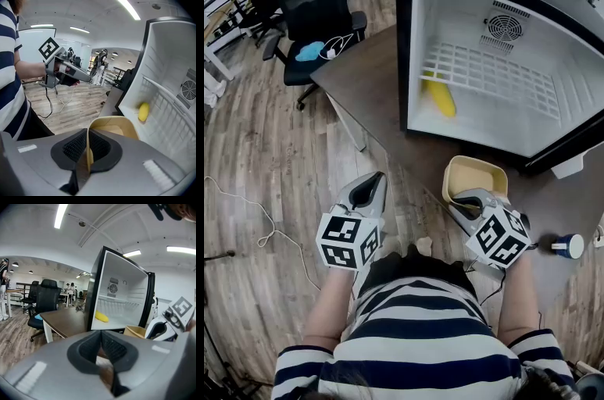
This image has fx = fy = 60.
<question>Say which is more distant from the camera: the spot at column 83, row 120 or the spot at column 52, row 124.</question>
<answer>The spot at column 83, row 120</answer>
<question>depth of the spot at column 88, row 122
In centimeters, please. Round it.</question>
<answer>About 105 centimeters</answer>
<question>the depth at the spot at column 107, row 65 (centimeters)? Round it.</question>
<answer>About 239 centimeters</answer>
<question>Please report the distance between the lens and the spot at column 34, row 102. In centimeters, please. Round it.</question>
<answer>About 89 centimeters</answer>
